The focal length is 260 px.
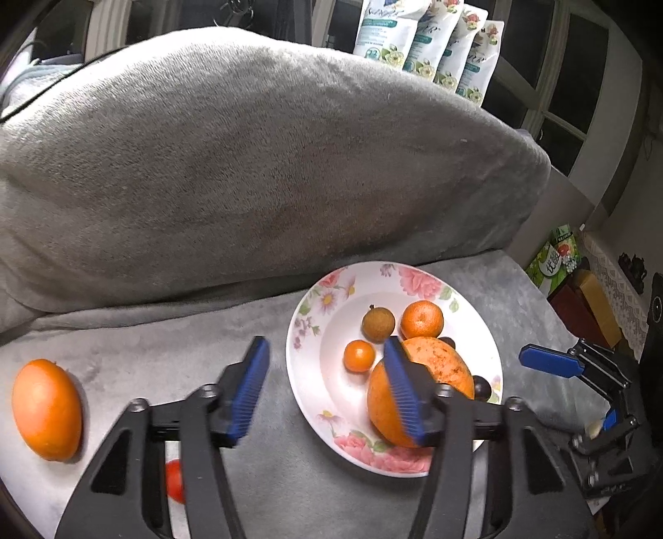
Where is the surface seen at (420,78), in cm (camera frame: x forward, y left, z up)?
(13.8, -7.0, 14.6)

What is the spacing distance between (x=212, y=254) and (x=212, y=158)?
0.219 ft

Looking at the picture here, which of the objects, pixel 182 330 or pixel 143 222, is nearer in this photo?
pixel 143 222

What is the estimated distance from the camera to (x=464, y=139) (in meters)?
0.174

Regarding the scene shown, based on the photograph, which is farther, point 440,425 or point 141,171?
point 141,171

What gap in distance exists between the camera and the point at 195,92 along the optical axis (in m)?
0.085

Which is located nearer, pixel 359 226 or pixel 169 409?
pixel 169 409

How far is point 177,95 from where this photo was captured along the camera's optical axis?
0.081m

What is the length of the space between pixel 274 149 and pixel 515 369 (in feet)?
0.973

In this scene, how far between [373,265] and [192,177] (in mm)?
163

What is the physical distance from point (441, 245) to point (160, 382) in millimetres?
310

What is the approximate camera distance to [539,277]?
0.556m

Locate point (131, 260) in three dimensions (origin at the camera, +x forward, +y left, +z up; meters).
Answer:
(0.131, 0.128, 0.010)

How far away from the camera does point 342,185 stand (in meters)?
0.158

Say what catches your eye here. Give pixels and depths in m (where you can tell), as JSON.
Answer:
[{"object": "cherry tomato", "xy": [175, 481]}, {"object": "oval orange fruit", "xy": [47, 409]}, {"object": "small orange kumquat", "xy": [359, 355], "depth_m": 0.168}, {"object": "mandarin", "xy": [422, 319], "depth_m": 0.190}, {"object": "grey blanket", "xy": [145, 361], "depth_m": 0.149}, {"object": "brown longan", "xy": [377, 324], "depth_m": 0.189}]

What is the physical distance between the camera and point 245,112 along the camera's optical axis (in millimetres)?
101

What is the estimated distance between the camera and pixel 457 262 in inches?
12.14

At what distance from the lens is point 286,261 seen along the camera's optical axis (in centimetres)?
18.9
